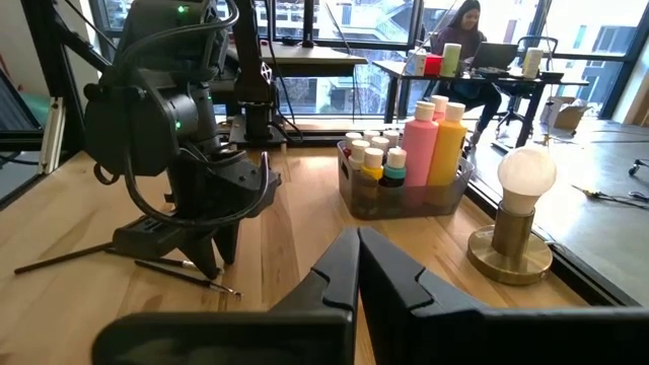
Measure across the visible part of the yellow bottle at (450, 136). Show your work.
True size ≈ 12.6 cm
Edges: (442, 185), (456, 103)
Apparent size = √((456 − 442)² + (185 − 103)²) = 83 px
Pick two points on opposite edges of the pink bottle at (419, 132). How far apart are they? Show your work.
True size ≈ 12.5 cm
Edges: (411, 186), (425, 103)
Apparent size = √((425 − 411)² + (186 − 103)²) = 84 px
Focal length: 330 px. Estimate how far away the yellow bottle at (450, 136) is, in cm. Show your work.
Distance from the camera = focal length × true size ÷ apparent size = 330 × 12.6 ÷ 83 = 50.1 cm
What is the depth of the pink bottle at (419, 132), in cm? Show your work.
Distance from the camera = focal length × true size ÷ apparent size = 330 × 12.5 ÷ 84 = 49.1 cm
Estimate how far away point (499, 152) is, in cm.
325.4
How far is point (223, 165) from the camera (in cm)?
32.5
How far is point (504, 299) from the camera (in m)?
0.369
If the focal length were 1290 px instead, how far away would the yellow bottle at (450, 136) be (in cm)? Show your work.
Distance from the camera = focal length × true size ÷ apparent size = 1290 × 12.6 ÷ 83 = 195.8 cm
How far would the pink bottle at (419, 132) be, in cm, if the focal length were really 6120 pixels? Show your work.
Distance from the camera = focal length × true size ÷ apparent size = 6120 × 12.5 ÷ 84 = 910.7 cm
